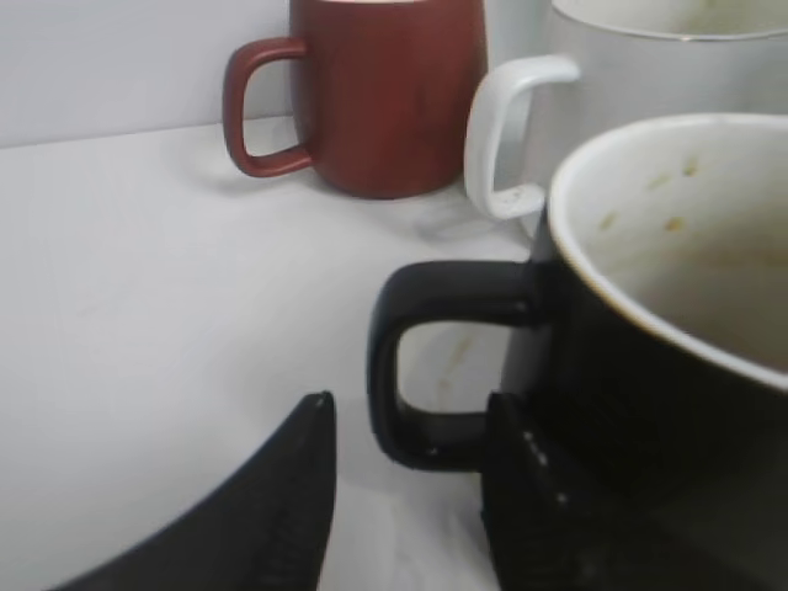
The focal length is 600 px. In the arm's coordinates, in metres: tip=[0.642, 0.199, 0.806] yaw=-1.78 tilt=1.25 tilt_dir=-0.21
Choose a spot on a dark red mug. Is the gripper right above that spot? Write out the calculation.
Dark red mug: pixel (387, 73)
Going straight down, the gripper lands at: (403, 544)
Gap right in the picture ≈ -0.006 m
Gap up in the picture ≈ 0.157 m
Picture right, in the arm's axes = (cos(yaw), sin(yaw)) = (cos(-1.78), sin(-1.78)) = (-0.208, -0.978)
Picture up, in the arm's axes = (-sin(yaw), cos(yaw)) = (0.978, -0.208)
Move = gap right * picture right + gap up * picture up = -0.006 * (-0.208, -0.978) + 0.157 * (0.978, -0.208) = (0.155, -0.027) m
New position = tip + move = (0.642, 0.199) + (0.155, -0.027) = (0.797, 0.172) m
Length of the move = sqrt(0.155^2 + (-0.027)^2) = 0.157 m
Lined up (within 0.02 m)? 0.157 >= 0.02, so no
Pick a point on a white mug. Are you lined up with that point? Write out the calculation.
White mug: pixel (631, 60)
Going straight down, the gripper lands at: (403, 544)
Gap right in the picture ≈ 0.066 m
Gap up in the picture ≈ 0.106 m
Picture right, in the arm's axes = (cos(yaw), sin(yaw)) = (cos(-1.78), sin(-1.78)) = (-0.208, -0.978)
Picture up, in the arm's axes = (-sin(yaw), cos(yaw)) = (0.978, -0.208)
Move = gap right * picture right + gap up * picture up = 0.066 * (-0.208, -0.978) + 0.106 * (0.978, -0.208) = (0.090, -0.087) m
New position = tip + move = (0.642, 0.199) + (0.090, -0.087) = (0.732, 0.112) m
Length of the move = sqrt(0.090^2 + (-0.087)^2) = 0.125 m
Lined up (within 0.02 m)? 0.125 >= 0.02, so no
